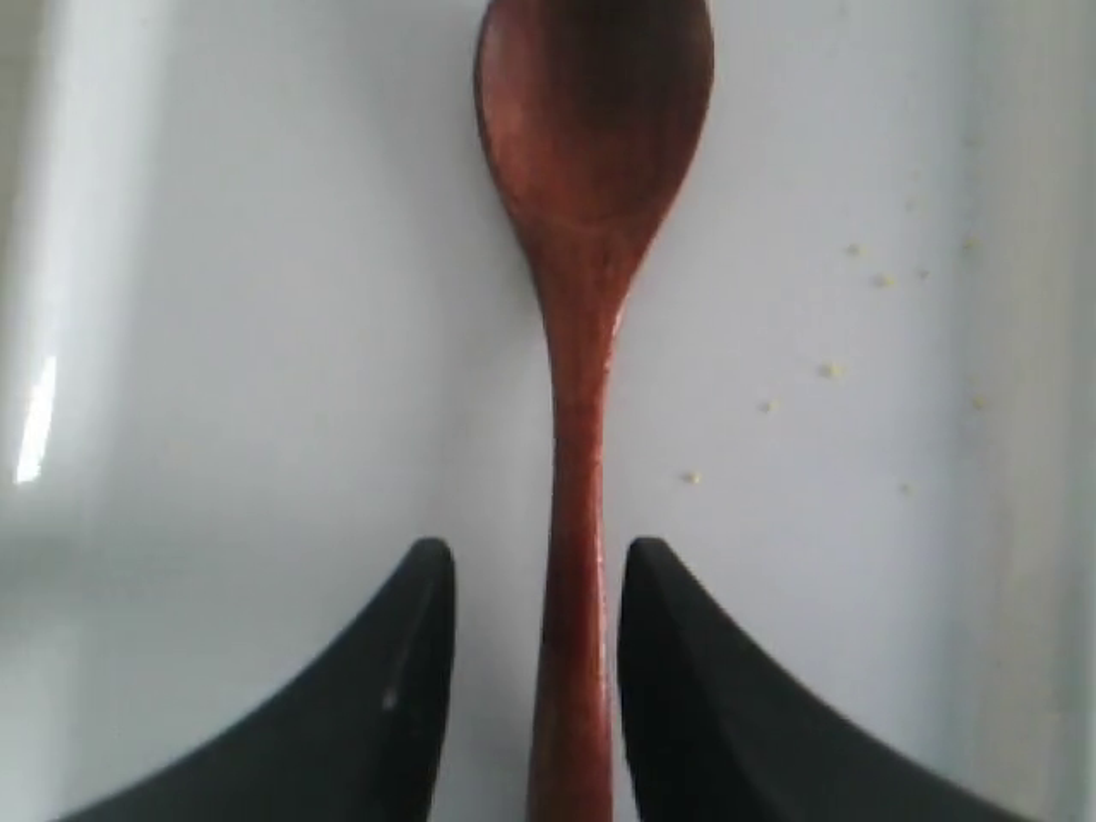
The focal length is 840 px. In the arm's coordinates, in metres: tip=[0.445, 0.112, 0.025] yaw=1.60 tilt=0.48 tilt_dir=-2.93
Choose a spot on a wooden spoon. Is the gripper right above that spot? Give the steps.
Wooden spoon: pixel (591, 86)
Spot straight below the gripper: (546, 585)
Error right in the picture ≈ 0.005 m
Error up in the picture ≈ 0.084 m
Picture right, in the arm's axes = (cos(yaw), sin(yaw)) = (cos(1.60), sin(1.60)) = (-0.029, 1.000)
Picture up, in the arm's axes = (-sin(yaw), cos(yaw)) = (-1.000, -0.029)
Move = error right * picture right + error up * picture up = 0.005 * (-0.029, 1.000) + 0.084 * (-1.000, -0.029) = (-0.084, 0.003) m
Target = tip + move = (0.445, 0.112) + (-0.084, 0.003) = (0.361, 0.115) m
Length of the move = sqrt((-0.084)^2 + 0.003^2) = 0.084 m
Lined up (within 0.02 m)? 0.084 >= 0.02, so no
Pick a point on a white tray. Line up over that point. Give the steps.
White tray: pixel (268, 290)
Spot straight below the gripper: (546, 585)
Error right in the picture ≈ -0.057 m
Error up in the picture ≈ 0.052 m
Picture right, in the arm's axes = (cos(yaw), sin(yaw)) = (cos(1.60), sin(1.60)) = (-0.029, 1.000)
Picture up, in the arm's axes = (-sin(yaw), cos(yaw)) = (-1.000, -0.029)
Move = error right * picture right + error up * picture up = -0.057 * (-0.029, 1.000) + 0.052 * (-1.000, -0.029) = (-0.050, -0.059) m
Target = tip + move = (0.445, 0.112) + (-0.050, -0.059) = (0.395, 0.053) m
Length of the move = sqrt((-0.050)^2 + (-0.059)^2) = 0.077 m
Already lined up (within 0.02 m)? 0.077 >= 0.02, so no
